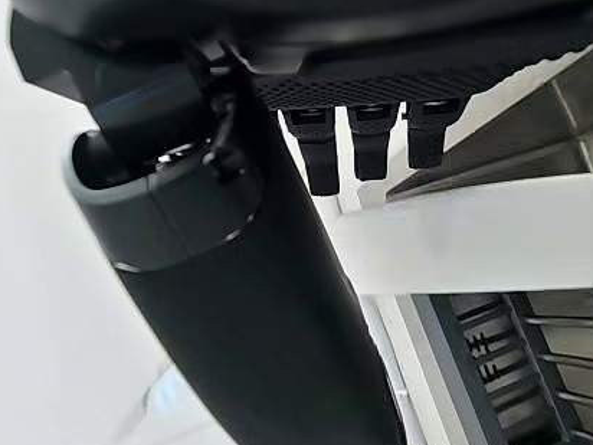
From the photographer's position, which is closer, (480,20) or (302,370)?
(480,20)

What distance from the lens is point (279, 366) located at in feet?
0.247

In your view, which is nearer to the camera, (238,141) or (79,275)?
(238,141)

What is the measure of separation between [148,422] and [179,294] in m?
0.461

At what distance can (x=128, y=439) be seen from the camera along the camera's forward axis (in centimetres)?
45.5

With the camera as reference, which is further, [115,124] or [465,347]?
[465,347]

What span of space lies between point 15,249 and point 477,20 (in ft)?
1.730

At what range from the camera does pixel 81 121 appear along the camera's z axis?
1.619 ft

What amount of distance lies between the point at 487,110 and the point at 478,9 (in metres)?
0.177

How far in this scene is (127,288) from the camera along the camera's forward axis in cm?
6.7

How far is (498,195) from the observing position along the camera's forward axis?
136 mm

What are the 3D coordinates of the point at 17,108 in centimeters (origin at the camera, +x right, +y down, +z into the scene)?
(-30.6, -12.5, 48.8)

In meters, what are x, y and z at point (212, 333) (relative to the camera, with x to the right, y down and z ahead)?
(-0.013, 0.018, 0.070)

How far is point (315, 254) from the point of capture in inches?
2.87

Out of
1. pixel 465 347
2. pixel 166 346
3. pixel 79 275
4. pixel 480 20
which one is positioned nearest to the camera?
pixel 480 20

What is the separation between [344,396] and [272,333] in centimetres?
2.2

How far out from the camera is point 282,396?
7.8 centimetres

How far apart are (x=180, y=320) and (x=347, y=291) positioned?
30 mm

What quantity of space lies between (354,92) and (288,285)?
38 mm

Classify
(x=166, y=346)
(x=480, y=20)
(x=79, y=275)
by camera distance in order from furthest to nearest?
(x=79, y=275), (x=166, y=346), (x=480, y=20)

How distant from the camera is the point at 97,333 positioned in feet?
1.526

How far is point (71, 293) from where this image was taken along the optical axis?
0.468m

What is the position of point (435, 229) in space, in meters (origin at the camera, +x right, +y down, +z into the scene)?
(0.049, 0.003, 0.150)
